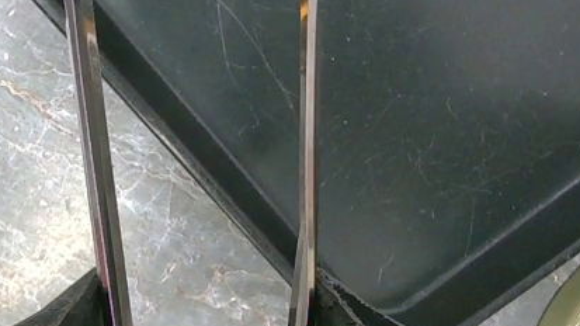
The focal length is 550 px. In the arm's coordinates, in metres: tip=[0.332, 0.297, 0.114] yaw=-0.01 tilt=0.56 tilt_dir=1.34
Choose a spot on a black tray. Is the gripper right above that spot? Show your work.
Black tray: pixel (492, 86)
Where the gripper would land: (175, 177)
Offset right in the image ≈ 0.143 m
Offset up in the image ≈ 0.038 m
Image right, in the arm's axes = (cos(yaw), sin(yaw)) = (cos(-0.01), sin(-0.01)) = (1.000, -0.010)
Image up, in the arm's axes = (-sin(yaw), cos(yaw)) = (0.010, 1.000)
Move = offset right × image right + offset up × image up = 0.143 × (1.000, -0.010) + 0.038 × (0.010, 1.000) = (0.143, 0.037) m
Target = tip + move = (0.332, 0.297) + (0.143, 0.037) = (0.475, 0.334) m
Distance to move = √(0.143² + 0.037²) = 0.148 m
Lined up (within 0.02 m)? 0.148 ≥ 0.02, so no
